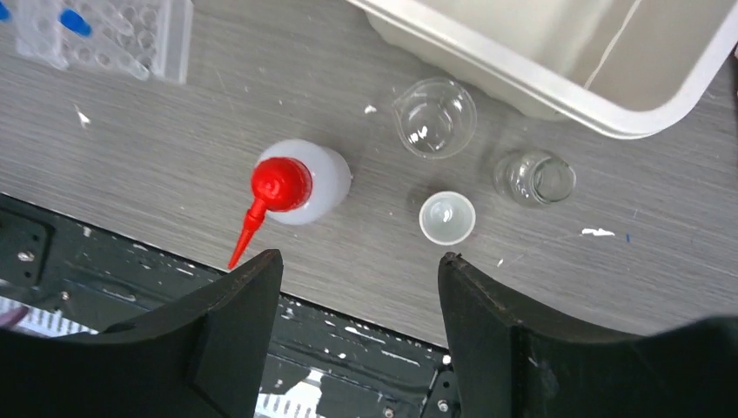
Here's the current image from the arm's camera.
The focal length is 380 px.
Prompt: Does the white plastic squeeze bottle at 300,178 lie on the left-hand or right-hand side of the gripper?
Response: Left for the white plastic squeeze bottle at 300,178.

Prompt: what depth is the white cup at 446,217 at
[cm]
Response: 31.3 cm.

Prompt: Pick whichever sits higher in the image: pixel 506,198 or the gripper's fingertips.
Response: In the image, pixel 506,198 appears higher than the gripper's fingertips.

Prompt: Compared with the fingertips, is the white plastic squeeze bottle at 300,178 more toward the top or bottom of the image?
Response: The white plastic squeeze bottle at 300,178 is closer to the top edge than the fingertips.

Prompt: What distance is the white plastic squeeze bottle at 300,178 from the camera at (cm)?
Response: That's 21.8 cm.

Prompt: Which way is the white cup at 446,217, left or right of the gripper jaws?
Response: Right, as far as I can tell.

